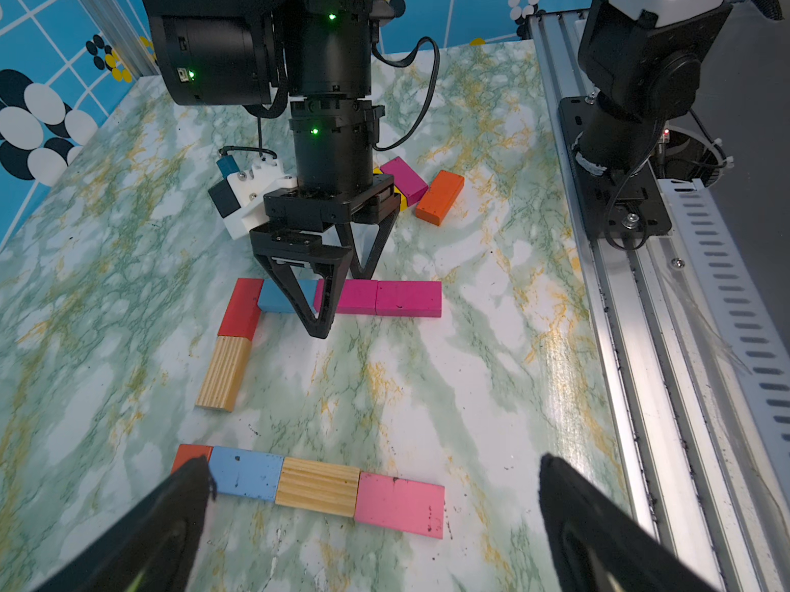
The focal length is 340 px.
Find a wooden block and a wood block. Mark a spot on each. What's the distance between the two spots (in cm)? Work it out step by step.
Wooden block: pixel (318, 486), depth: about 24.8 cm
Wood block: pixel (437, 202), depth: about 36.6 cm
Gap in the image plane: about 24.4 cm
Depth gap = 36.6 - 24.8 = 11.8 cm
Total distance = sqrt(gap in the image plane^2 + depth gap^2) = sqrt(24.4^2 + 11.8^2) = 27.1 cm
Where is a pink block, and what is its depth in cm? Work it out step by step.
Position in the image: (403, 505)
Edge pixels: (357, 497), (443, 513)
Size in pixels = sqrt((443 - 357)^2 + (513 - 497)^2) = 87 px
Real size: about 5.9 cm
Distance from the camera = focal length * real size / size in pixels = 340 * 5.9 / 87 = 23.1 cm
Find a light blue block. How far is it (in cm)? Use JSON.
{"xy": [246, 473], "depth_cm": 25.8}
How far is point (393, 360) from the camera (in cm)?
30.2
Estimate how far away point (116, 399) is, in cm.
32.2
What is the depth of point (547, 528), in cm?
9.0
